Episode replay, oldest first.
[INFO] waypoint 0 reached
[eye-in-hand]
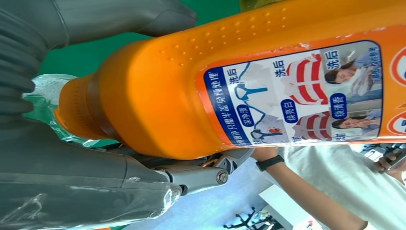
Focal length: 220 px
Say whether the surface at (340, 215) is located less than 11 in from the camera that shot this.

no

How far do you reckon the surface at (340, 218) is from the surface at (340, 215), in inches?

~0.2 in

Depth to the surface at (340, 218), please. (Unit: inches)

~18.6 in

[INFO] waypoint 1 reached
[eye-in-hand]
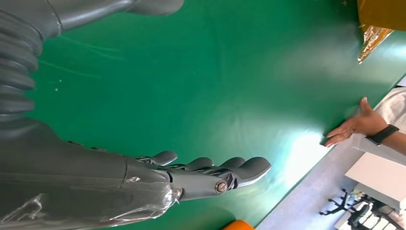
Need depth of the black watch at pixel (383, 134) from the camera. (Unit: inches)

~16.6 in

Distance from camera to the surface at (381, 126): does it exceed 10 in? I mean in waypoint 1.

yes

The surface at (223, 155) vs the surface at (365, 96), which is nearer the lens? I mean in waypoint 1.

the surface at (223, 155)

